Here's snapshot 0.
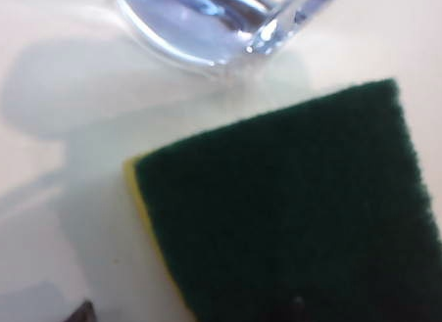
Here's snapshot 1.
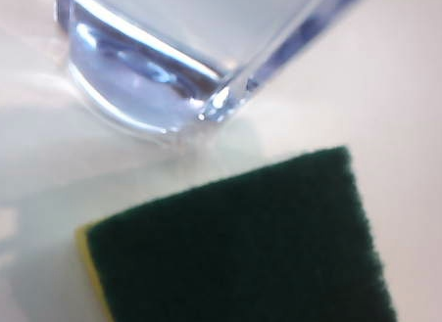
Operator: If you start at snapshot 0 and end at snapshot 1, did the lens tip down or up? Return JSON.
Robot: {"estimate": "up"}
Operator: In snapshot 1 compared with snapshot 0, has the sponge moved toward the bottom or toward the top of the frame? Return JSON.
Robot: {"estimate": "toward the bottom"}
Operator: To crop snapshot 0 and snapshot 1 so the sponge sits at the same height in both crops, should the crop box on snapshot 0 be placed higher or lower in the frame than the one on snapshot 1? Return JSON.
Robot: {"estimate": "higher"}
